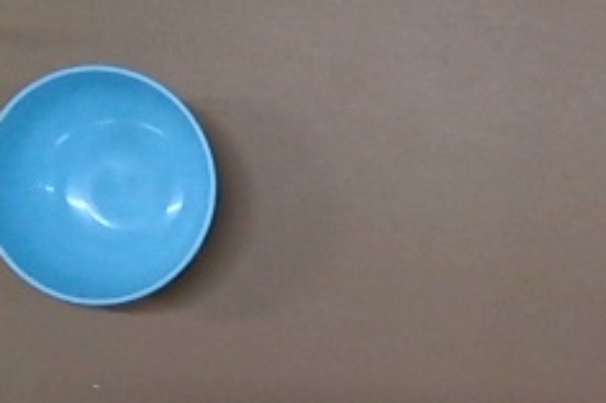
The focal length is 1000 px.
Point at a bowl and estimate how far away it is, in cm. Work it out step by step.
Position in the image: (93, 170)
Edges: (96, 65), (96, 304)
Size in pixels = 304 − 65 = 239 px
True size ≈ 13.6 cm
Distance from the camera = focal length × true size / size in pixels = 1000 × 13.6 / 239 = 56.9 cm
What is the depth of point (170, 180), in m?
0.593
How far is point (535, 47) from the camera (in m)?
0.607
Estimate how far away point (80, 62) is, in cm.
60.6
